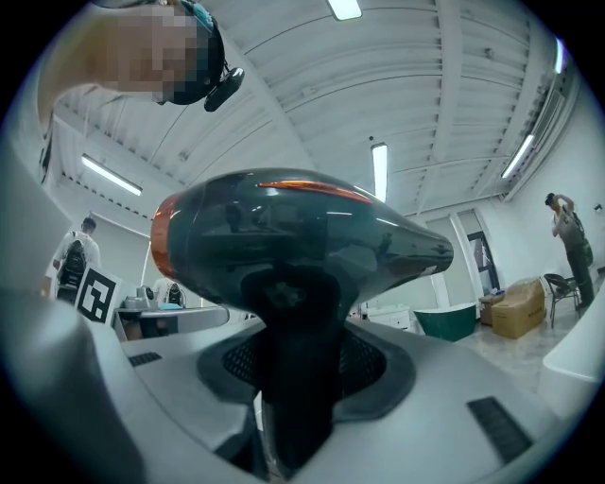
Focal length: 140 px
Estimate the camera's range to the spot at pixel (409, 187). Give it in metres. 2.35
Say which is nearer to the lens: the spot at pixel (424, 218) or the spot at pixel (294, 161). spot at pixel (294, 161)
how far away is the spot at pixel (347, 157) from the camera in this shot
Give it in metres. 1.79
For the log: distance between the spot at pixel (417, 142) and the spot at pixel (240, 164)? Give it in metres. 2.53
